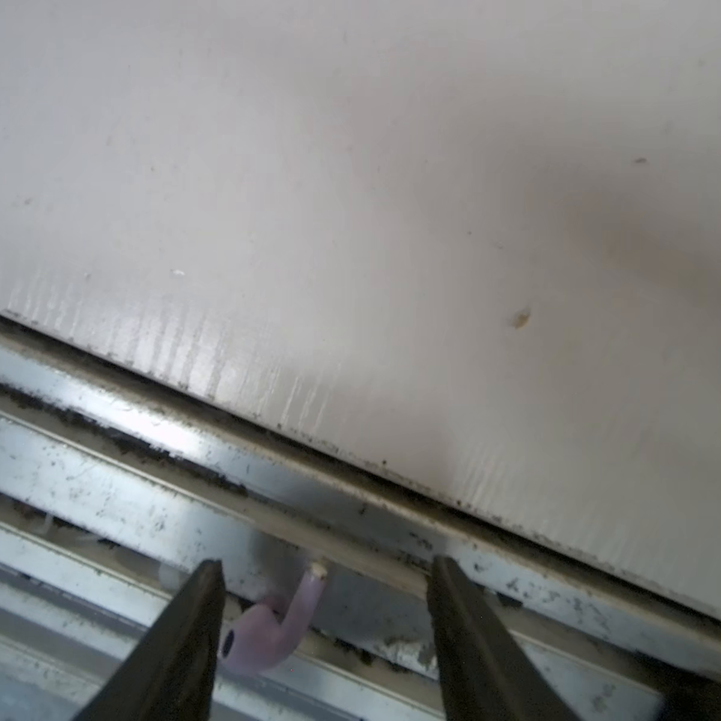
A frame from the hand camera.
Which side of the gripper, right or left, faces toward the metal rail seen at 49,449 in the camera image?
left
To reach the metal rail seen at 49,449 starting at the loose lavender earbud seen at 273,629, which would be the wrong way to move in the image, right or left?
right
